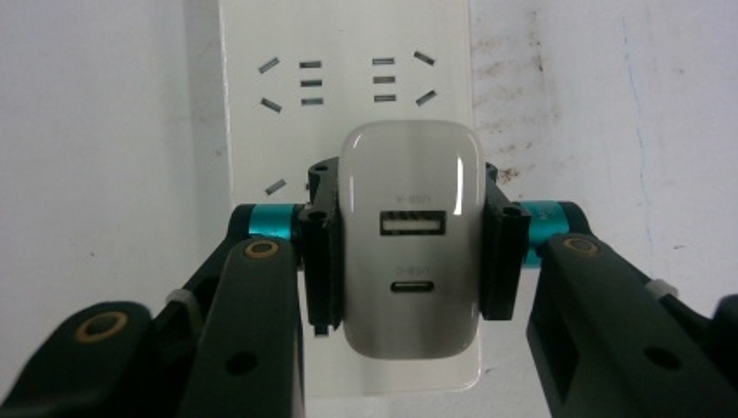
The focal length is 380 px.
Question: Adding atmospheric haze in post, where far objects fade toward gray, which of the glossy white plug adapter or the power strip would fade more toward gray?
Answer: the power strip

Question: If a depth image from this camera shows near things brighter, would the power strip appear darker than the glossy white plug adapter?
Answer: yes

